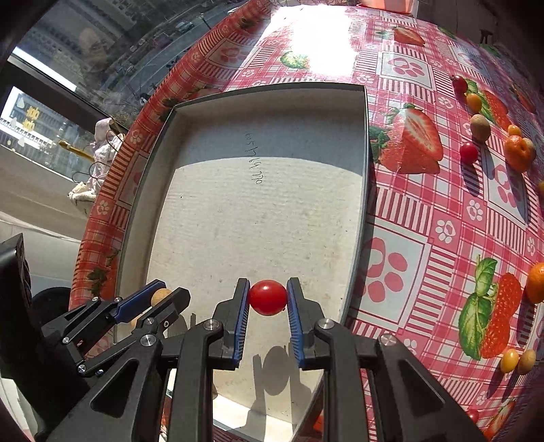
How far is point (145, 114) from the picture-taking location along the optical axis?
19.6cm

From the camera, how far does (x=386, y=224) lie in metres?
0.137

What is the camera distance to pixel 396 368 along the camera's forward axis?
50 millimetres

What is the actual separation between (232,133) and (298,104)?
73mm

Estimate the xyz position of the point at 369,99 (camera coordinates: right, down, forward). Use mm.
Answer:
(103, -135, 162)

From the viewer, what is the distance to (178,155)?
0.729 ft

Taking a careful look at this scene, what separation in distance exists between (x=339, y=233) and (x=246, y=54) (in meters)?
0.314

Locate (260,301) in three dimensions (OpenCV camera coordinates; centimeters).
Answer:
(-0.4, 3.7, 10.9)

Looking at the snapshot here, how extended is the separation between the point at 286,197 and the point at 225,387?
176 millimetres

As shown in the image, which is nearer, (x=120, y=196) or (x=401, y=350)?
(x=401, y=350)

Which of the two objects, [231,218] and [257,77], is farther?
[257,77]

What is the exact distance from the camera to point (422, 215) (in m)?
0.128

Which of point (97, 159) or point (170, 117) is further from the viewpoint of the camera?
point (97, 159)

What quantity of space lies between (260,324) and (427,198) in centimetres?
16.5

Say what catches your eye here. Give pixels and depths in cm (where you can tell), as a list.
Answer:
- tan fruit [479, 127]
- strawberry-print tablecloth [424, 221]: 12.6 cm
- red cherry tomato [267, 296]: 10.9 cm

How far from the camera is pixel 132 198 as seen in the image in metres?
0.217

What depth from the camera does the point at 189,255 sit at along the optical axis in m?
0.186

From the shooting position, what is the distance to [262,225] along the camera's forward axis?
16.6cm
